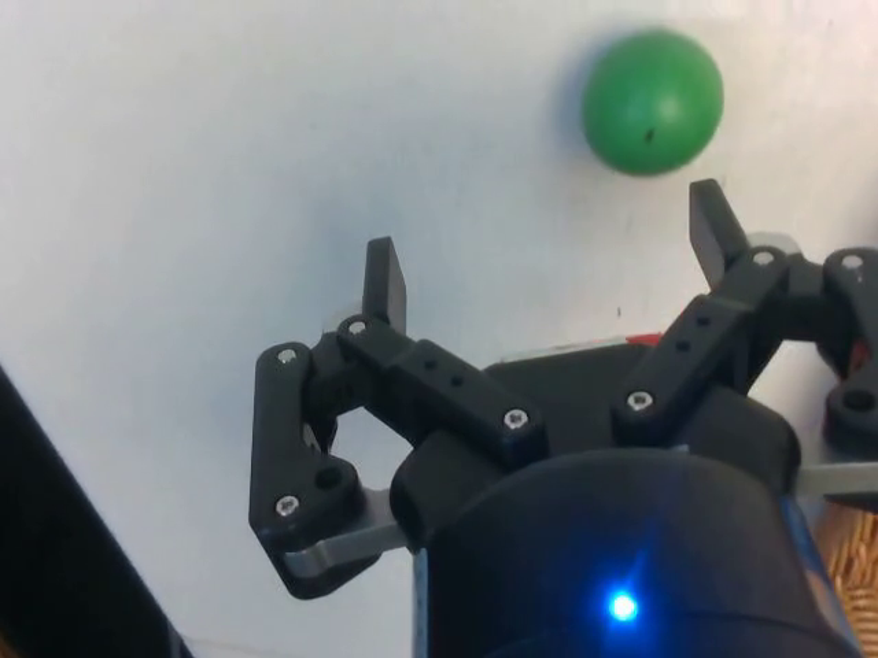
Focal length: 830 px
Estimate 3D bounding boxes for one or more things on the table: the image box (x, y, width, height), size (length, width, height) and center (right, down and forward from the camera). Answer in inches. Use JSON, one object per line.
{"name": "green ball", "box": [582, 30, 141, 145], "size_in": [1.6, 1.4, 1.6], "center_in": [2.6, -3.0, 10.4]}

